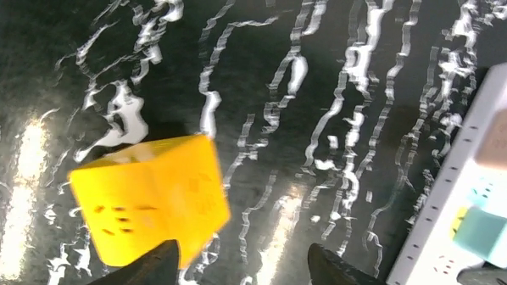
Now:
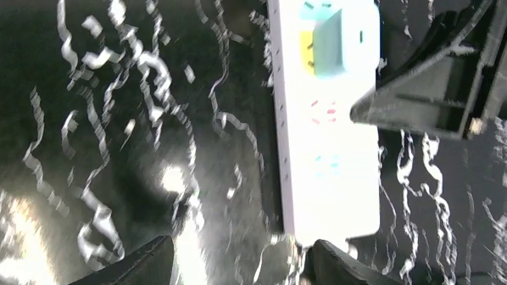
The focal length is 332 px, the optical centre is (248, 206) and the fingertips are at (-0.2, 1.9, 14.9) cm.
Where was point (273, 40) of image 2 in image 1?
[431, 195]
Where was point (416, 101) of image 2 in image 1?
out of view
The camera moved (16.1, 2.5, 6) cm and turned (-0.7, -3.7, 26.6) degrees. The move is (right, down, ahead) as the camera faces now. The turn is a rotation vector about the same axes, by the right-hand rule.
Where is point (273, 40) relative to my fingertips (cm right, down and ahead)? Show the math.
Same point in image 1: (431, 195)
Lens distortion: small
Corrected for the turn = (431, 195) rotated by (0.7, 3.7, -26.6) degrees = (433, 102)
Disparity in x = 433 - 273 = 160 px
Pixels from centre = 433 - 248 = 185 px
Depth = (focal length × move right - pixels from centre × move ahead) / disparity = (332 × 16.1 - 185 × 6) / 160 = (5345.2 - 1110) / 160 = 4235.2 / 160 = 26.5 cm
Right of the camera ≈ 2.0 cm
Down from the camera ≈ -13.4 cm
From the fingertips = (right, down, depth) - fingertips = (2.0, -13.4, 26.5) - (-0.2, 1.9, 14.9) = (2.2, -15.3, 11.6) cm
Between the fingers? no
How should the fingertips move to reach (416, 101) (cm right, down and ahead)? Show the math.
Same point in image 1: out of view, so can't triangulate
Estimated depth ≈ 25.2 cm
Right of the camera ≈ 13.0 cm
Down from the camera ≈ -8.1 cm
From the fingertips = (right, down, depth) - fingertips = (13.0, -8.1, 25.2) - (-0.2, 1.9, 14.9) = (13.2, -10.0, 10.3) cm
Between the fingers? no
